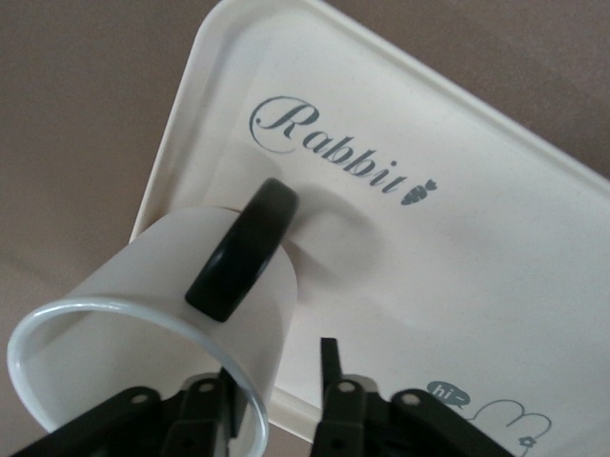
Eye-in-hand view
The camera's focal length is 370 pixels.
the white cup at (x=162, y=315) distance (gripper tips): 7.8 cm
